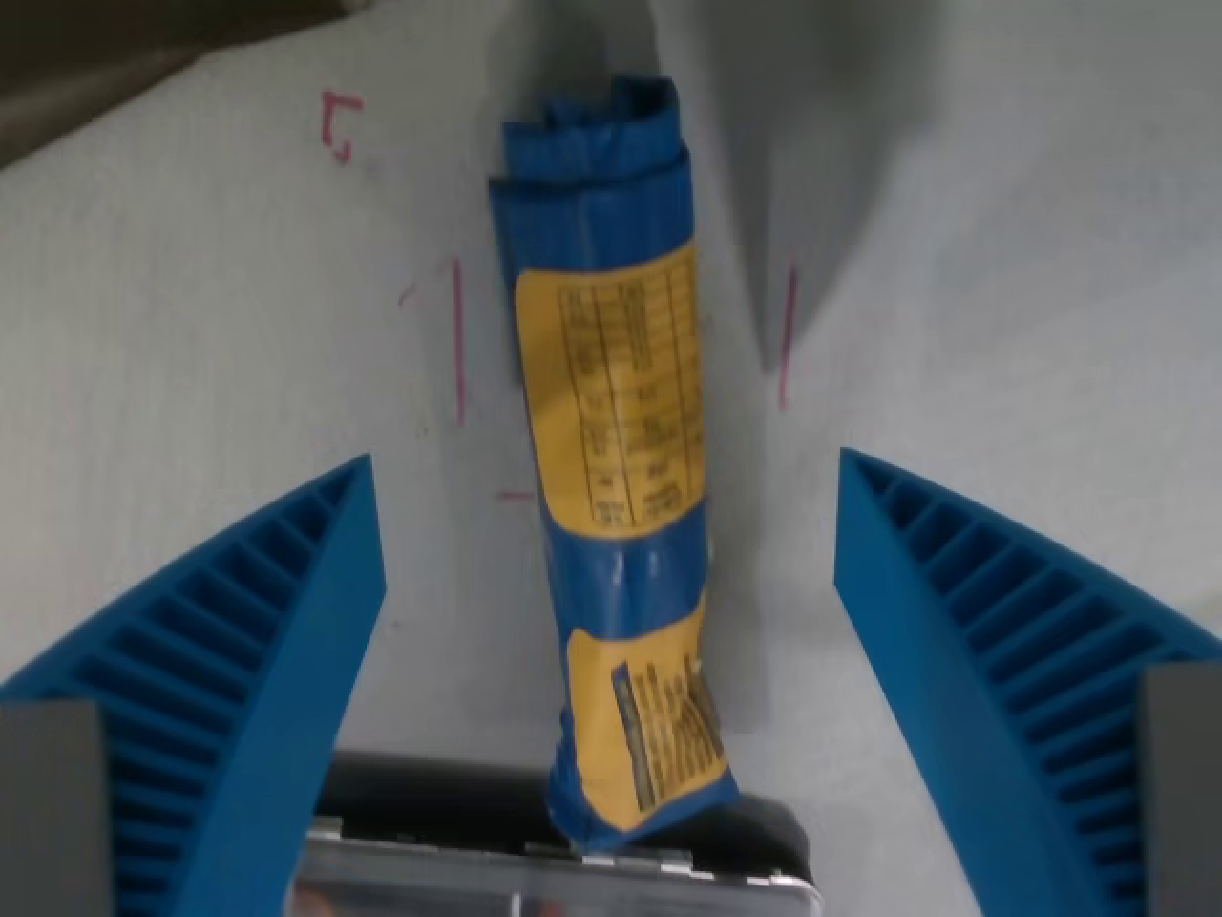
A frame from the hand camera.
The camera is 22 centimeters above the table.
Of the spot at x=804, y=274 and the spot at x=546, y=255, the spot at x=804, y=274 is lower.
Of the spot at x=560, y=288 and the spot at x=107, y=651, the spot at x=107, y=651 is higher.
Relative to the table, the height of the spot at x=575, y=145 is 3 centimeters.
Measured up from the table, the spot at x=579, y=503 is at 3 centimeters.
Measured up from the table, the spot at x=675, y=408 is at 3 centimeters.
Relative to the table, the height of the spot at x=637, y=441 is 4 centimeters.
